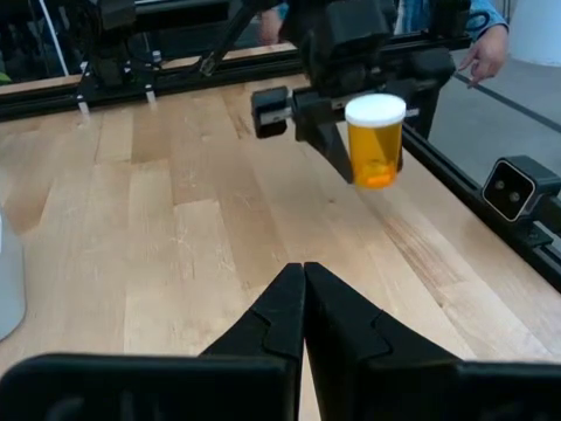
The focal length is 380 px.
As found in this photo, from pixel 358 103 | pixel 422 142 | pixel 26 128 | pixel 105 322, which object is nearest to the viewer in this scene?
pixel 105 322

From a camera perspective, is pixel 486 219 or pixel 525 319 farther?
pixel 486 219

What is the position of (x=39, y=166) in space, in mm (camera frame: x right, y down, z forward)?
(-305, -55, 457)

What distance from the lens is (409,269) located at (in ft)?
1.053

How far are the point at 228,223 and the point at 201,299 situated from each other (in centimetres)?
9.2

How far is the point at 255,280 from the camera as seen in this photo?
0.312m

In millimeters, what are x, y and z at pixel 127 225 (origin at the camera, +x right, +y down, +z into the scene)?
(-153, 15, 368)

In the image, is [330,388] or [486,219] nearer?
[330,388]

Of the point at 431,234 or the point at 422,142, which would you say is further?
the point at 422,142

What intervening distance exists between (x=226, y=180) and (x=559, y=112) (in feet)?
8.077

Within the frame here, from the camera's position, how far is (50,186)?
0.422m

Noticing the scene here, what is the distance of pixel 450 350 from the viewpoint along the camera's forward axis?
0.264m

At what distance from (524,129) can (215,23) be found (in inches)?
72.48

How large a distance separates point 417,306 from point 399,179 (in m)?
0.167

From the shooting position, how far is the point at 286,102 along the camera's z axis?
34.5 cm

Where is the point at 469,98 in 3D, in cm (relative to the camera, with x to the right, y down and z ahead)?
(114.8, -68.1, 238.4)

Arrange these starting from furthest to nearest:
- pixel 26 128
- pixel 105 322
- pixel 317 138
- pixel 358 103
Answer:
pixel 26 128 > pixel 317 138 > pixel 358 103 > pixel 105 322

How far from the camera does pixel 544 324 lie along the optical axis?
280 mm

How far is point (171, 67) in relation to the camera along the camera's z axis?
2.111 feet

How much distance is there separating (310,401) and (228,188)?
0.238m

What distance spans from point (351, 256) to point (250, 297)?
96 mm

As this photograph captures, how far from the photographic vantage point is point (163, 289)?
0.305 meters

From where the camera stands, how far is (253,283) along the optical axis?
31.0 cm
